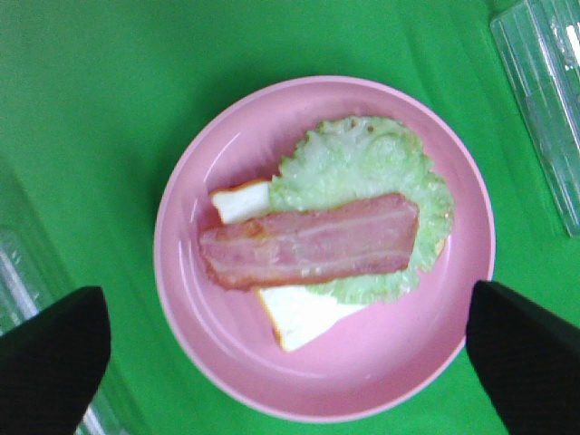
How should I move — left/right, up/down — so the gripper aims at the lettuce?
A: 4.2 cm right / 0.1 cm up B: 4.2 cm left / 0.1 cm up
A
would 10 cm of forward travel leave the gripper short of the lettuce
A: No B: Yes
B
